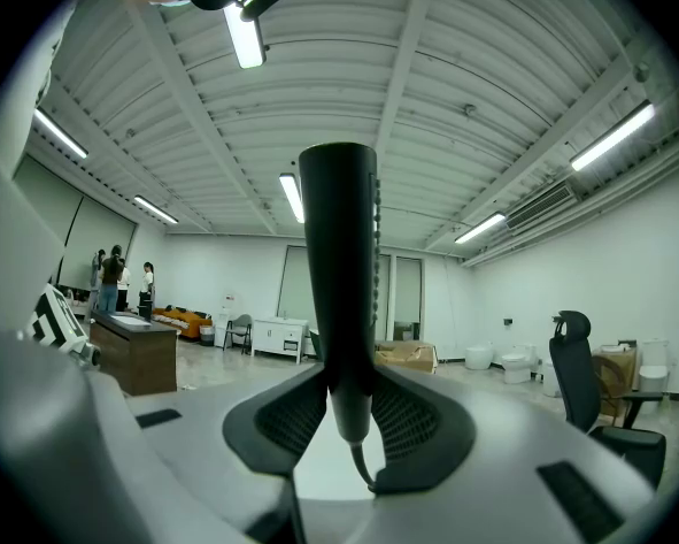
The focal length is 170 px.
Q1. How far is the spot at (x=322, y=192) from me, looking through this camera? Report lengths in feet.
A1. ~0.2 feet

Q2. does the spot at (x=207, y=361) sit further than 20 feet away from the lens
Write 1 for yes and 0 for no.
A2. 0

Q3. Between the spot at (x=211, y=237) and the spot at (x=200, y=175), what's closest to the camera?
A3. the spot at (x=200, y=175)

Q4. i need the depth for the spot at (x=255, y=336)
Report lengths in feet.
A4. ~10.5 feet

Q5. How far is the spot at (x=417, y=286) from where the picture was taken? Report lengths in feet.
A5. ~13.6 feet

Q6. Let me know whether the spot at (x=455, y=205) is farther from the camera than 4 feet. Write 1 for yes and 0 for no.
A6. 1

